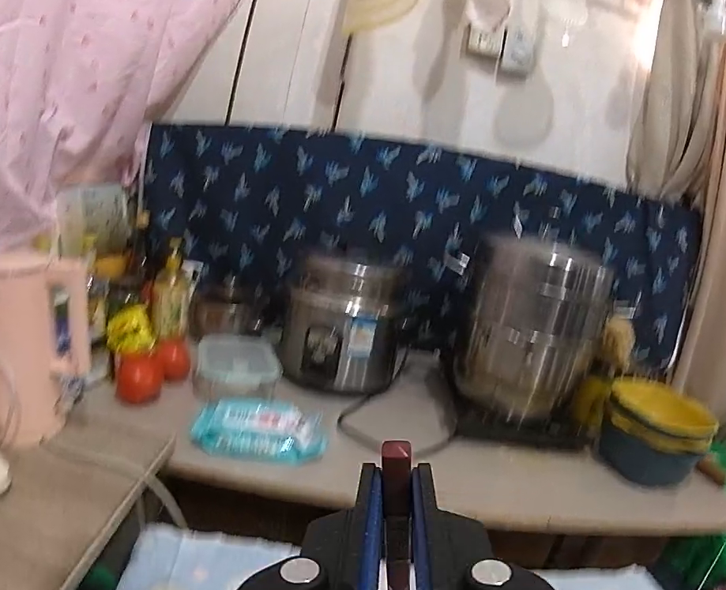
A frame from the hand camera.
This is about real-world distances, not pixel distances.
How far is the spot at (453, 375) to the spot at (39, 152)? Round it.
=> The 3D distance between the spot at (453, 375) and the spot at (39, 152) comes to 0.94 m.
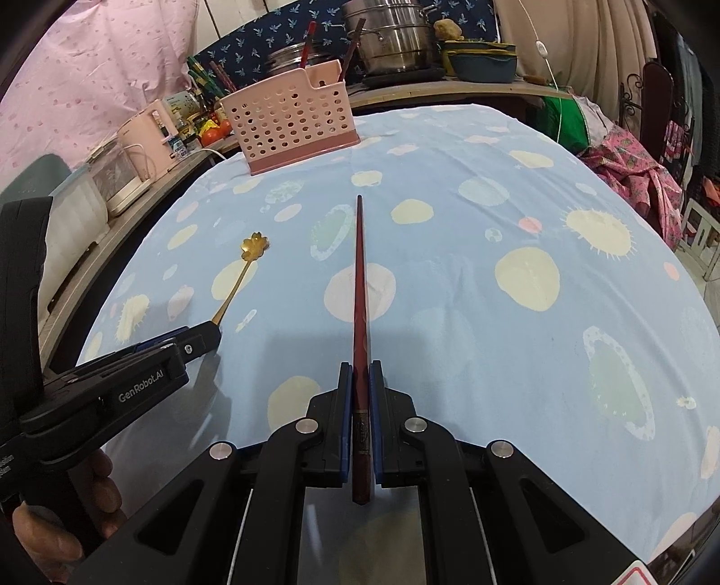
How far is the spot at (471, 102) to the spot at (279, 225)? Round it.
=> The 3D distance between the spot at (471, 102) and the spot at (279, 225) comes to 0.70 m.
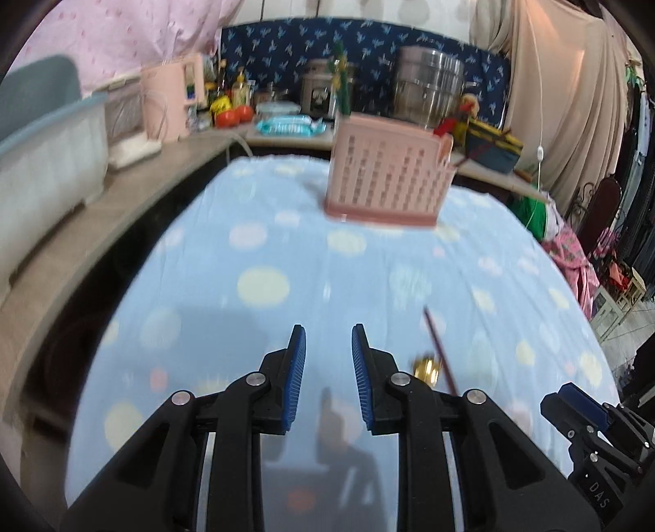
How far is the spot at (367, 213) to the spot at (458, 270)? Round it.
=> The 3D distance between the spot at (367, 213) and the spot at (458, 270) comes to 0.15 m.
